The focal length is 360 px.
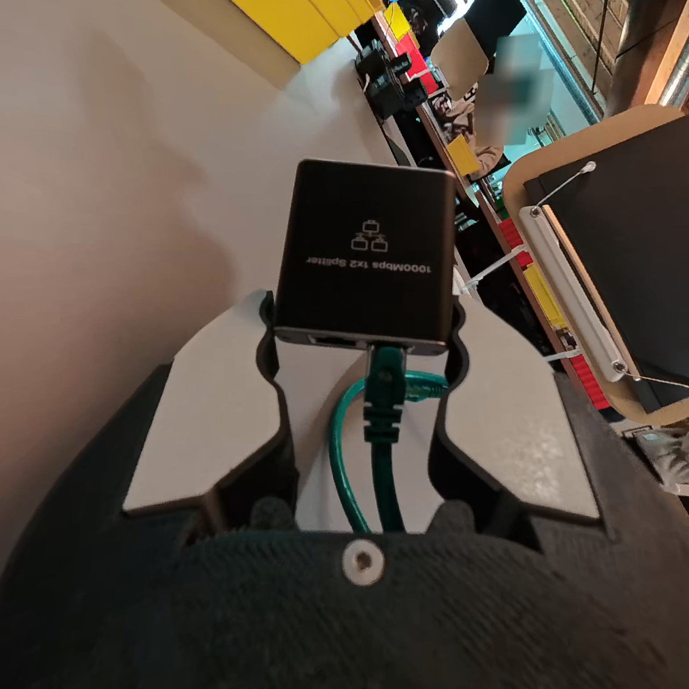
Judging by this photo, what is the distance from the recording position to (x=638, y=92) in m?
3.994

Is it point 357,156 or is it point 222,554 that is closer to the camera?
point 222,554

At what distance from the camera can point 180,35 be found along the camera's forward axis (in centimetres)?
21.4

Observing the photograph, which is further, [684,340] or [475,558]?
[684,340]

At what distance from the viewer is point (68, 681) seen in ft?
0.149

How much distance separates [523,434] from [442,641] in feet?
0.137

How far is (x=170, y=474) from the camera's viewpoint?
0.070 m

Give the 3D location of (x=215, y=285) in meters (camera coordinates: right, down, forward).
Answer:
(-0.056, -0.028, 0.162)

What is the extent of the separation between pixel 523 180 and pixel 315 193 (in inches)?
15.75

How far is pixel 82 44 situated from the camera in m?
0.152

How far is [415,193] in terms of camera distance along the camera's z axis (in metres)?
0.109

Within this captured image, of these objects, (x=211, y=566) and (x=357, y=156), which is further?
(x=357, y=156)

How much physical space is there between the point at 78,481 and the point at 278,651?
0.047m

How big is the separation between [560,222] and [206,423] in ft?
1.470

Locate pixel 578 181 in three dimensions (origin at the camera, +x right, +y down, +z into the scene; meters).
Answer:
(0.275, -0.193, 0.391)

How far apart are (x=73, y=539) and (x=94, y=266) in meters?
0.092

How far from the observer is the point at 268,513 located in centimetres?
6.3

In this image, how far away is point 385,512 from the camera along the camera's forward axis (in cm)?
10.2

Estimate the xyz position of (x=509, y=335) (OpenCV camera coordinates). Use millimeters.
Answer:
(48, -3, 102)

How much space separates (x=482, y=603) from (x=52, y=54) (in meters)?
0.217

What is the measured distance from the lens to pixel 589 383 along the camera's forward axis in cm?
162.0
